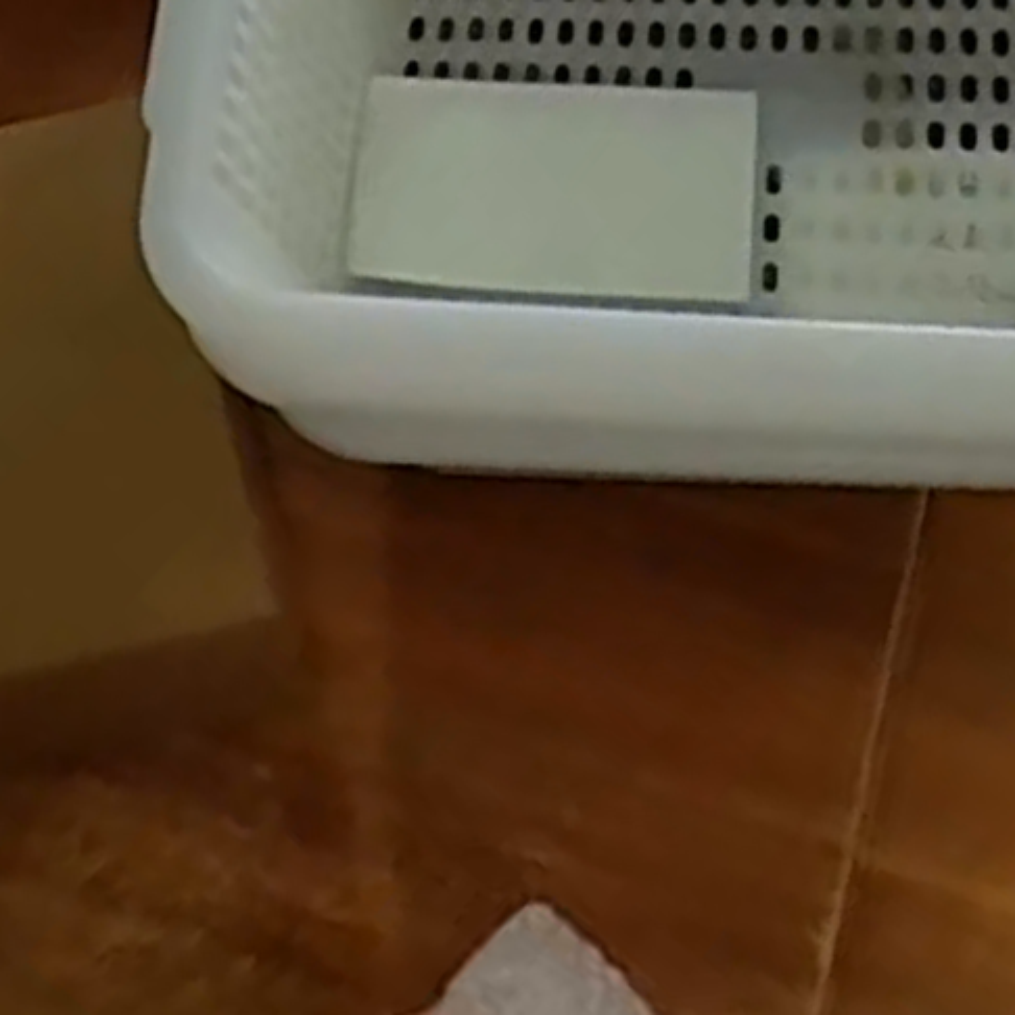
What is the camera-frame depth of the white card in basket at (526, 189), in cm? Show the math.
Edges: (351, 182), (754, 200)
Actual size parallel to the image plane ≈ 13.3 cm
Size in pixels = √((754 - 351)² + (200 - 182)²) = 403 px
Focal length ≈ 1570 px
Depth = focal length · actual size / size in pixels = 1570 · 13.3 / 403 = 51.8 cm
